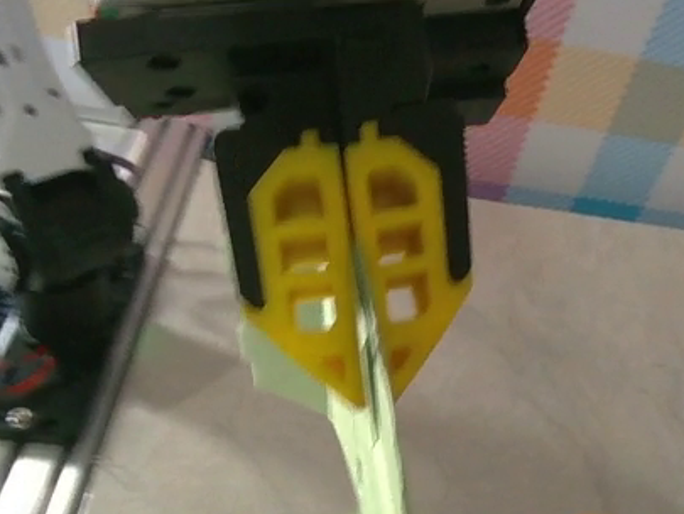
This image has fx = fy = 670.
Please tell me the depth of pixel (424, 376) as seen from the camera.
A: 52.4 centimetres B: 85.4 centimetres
A
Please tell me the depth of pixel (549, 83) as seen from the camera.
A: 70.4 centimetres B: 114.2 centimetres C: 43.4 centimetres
A
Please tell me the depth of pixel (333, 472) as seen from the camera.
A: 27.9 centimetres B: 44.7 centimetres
B
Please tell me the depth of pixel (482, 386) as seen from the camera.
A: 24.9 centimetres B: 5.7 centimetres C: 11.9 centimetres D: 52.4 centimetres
D
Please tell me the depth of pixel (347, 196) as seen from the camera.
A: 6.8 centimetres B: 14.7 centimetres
B
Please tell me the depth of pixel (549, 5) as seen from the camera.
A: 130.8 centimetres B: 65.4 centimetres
B
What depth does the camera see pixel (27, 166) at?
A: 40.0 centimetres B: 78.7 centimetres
A
